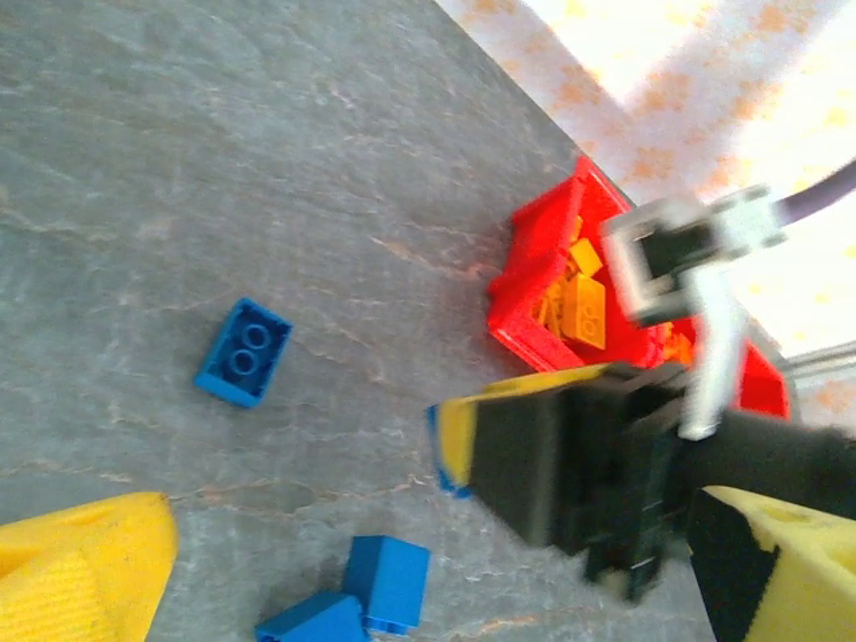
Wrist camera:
Would the blue block seen at (238, 367) be in the half of this photo touching the neighbouring image if the neighbour went on the left?
[A] no
[B] yes
-> [B]
If you slide a sheet of paper down over the printed photo from its top edge, which of the blue lego seen at (328, 615) or the yellow lego block seen at (583, 314) gets hidden first?
[A] the blue lego
[B] the yellow lego block
-> [B]
If a vertical line swept across the image from left to right, which would it hit last: the yellow lego block seen at (583, 314) or the blue lego seen at (328, 615)?
[A] the blue lego
[B] the yellow lego block
-> [B]
Sorting objects by depth in ascending order, with depth measured from the camera, which comes first, the yellow lego block seen at (583, 314) or the blue lego seen at (328, 615)?
[A] the blue lego
[B] the yellow lego block
-> [A]
To grab the blue lego seen at (328, 615) from the side while staying clear of the yellow lego block seen at (583, 314), approach from its left or right side, camera's view?
[A] left
[B] right
-> [A]
Would a depth camera at this viewpoint give the yellow lego block seen at (583, 314) a greater depth reading than the blue lego seen at (328, 615)?
[A] no
[B] yes
-> [B]
